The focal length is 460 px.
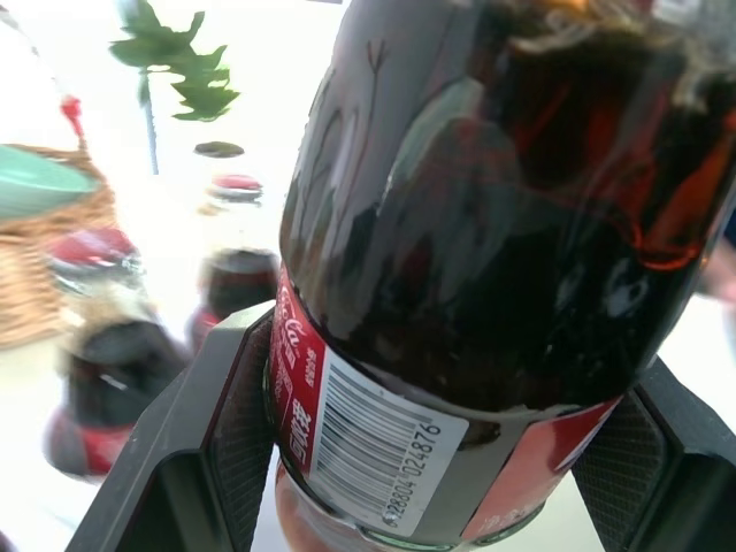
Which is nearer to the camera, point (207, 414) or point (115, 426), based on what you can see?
point (207, 414)

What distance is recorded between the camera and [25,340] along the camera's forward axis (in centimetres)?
35.0

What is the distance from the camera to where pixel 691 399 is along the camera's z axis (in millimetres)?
64

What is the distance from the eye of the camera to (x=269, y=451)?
0.261 feet

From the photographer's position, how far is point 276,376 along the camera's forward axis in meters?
0.068

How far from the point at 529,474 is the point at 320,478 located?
0.030 meters

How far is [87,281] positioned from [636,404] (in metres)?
0.190

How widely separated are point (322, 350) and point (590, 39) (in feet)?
0.146

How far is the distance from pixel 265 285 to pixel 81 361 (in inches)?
3.90

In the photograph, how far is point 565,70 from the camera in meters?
0.045

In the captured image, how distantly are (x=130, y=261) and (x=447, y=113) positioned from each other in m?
0.178

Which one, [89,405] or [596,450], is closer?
[596,450]

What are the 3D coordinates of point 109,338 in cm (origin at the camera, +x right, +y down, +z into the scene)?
(-10.5, 2.5, 18.3)

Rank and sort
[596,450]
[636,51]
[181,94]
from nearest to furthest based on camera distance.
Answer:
[636,51] → [596,450] → [181,94]

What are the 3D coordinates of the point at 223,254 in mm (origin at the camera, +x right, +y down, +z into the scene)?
(-77, -12, 242)

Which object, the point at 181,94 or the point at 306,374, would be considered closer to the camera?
the point at 306,374

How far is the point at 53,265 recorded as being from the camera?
177 mm

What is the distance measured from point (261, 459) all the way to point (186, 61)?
629mm

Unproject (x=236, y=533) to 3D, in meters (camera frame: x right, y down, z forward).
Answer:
(-0.019, 0.038, 0.066)

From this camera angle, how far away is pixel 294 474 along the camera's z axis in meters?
0.072

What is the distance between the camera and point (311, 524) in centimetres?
7.6

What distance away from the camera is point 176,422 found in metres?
0.060

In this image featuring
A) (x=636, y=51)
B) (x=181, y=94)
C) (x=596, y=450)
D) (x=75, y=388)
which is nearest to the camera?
(x=636, y=51)
